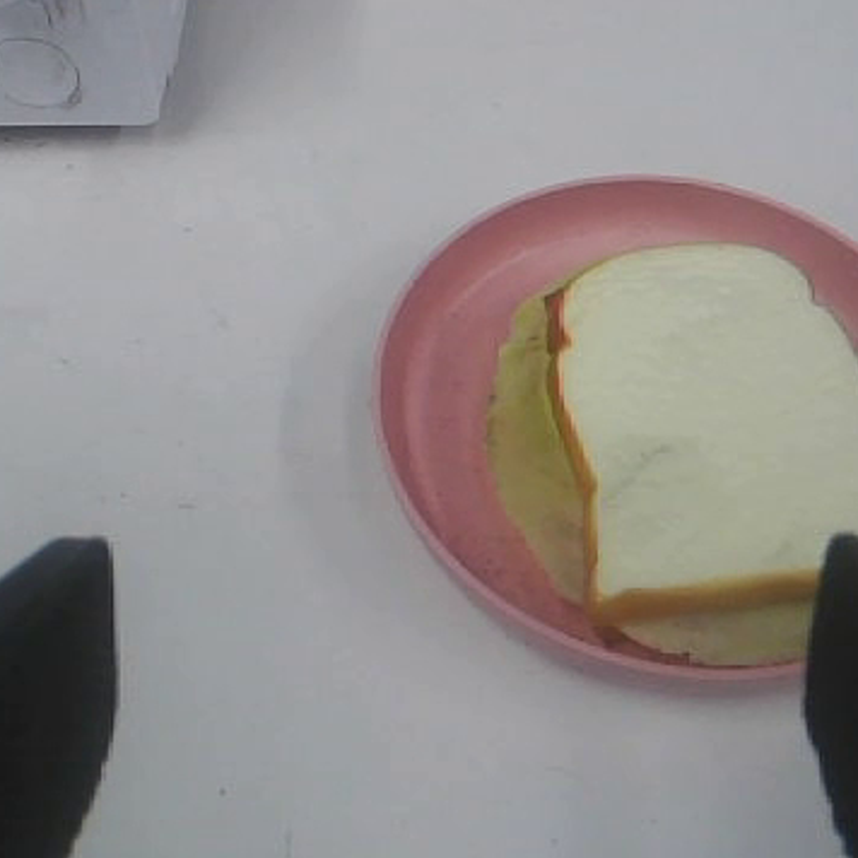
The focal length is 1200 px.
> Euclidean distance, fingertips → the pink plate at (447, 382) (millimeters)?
321
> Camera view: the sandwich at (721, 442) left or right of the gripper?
right
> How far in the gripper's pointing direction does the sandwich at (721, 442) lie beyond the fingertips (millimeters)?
236
